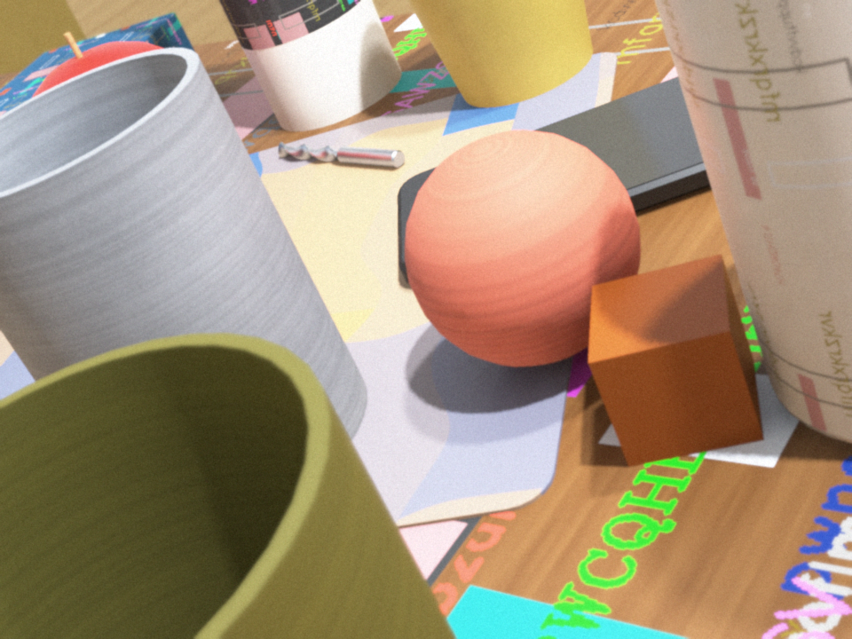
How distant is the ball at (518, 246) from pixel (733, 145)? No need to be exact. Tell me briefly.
As the crow flies, pixel (733, 145) to the ball at (518, 246) is 3 inches.
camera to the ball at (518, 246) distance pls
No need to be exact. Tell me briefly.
The ball at (518, 246) appears at a camera distance of 11 inches.
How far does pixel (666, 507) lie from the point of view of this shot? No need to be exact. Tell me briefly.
Pixel (666, 507) lies at roughly 10 inches from the camera.
